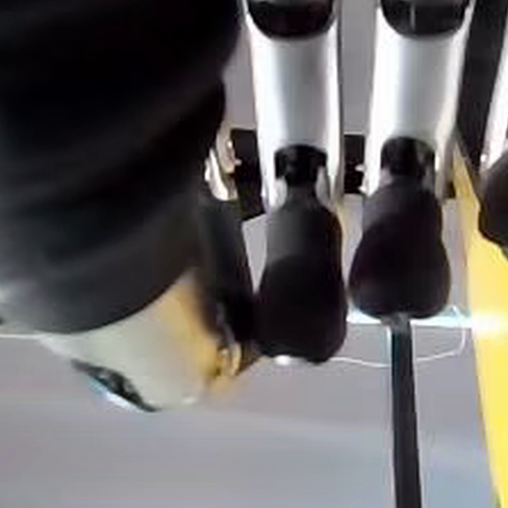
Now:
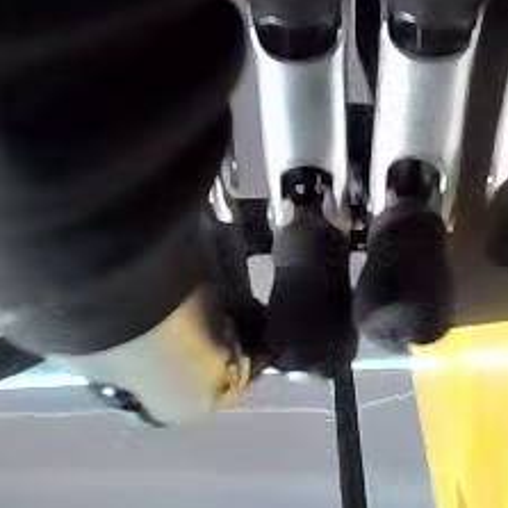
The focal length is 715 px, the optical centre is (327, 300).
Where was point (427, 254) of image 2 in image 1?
moved
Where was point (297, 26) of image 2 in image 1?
on the gripper
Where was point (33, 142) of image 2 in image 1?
on the gripper
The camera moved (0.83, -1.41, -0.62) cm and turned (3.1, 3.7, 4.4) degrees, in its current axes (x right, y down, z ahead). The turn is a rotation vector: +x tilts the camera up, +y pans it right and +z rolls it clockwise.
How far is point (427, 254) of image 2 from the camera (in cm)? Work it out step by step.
Match in image 1: it moved, so can't triangulate
Depth ≈ 10.7 cm
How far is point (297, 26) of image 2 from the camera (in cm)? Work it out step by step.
Match in image 1: it moves with the camera, so can't triangulate
Depth ≈ 10.2 cm
